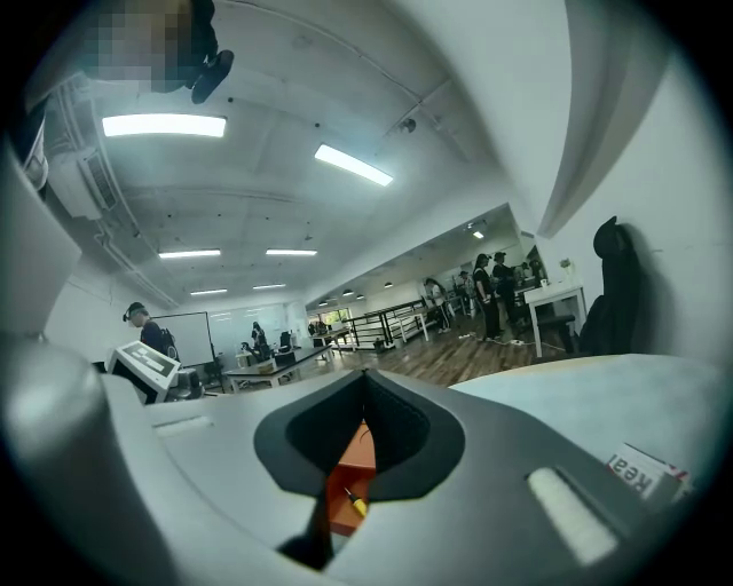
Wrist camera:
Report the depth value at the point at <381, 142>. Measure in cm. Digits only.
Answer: 206.5
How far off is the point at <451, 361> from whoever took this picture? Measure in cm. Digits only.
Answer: 246.0
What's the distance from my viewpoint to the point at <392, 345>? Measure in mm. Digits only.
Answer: 4303
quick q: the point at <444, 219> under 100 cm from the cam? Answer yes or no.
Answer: no
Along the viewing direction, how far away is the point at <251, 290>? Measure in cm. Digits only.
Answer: 523.2
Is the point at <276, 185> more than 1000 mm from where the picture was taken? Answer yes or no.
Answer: yes
